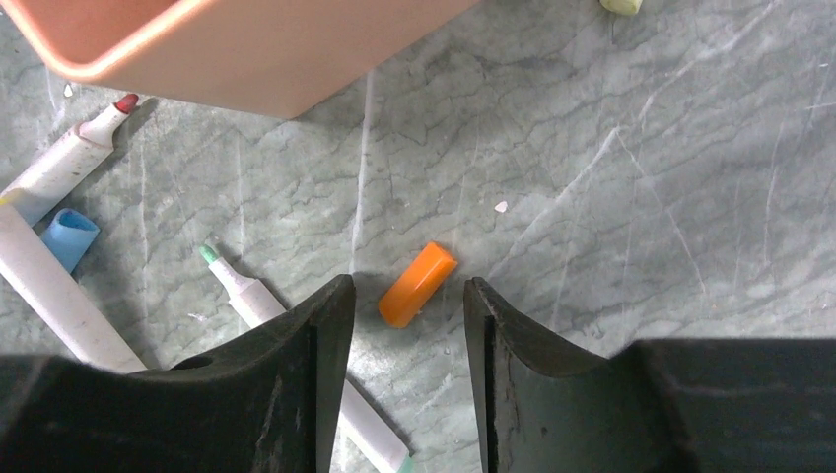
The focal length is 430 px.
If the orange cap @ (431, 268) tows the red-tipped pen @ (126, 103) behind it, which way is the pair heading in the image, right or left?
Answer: right
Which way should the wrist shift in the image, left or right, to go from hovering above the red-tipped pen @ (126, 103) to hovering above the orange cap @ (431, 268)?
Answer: right
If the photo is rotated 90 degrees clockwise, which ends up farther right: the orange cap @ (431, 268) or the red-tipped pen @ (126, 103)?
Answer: the red-tipped pen
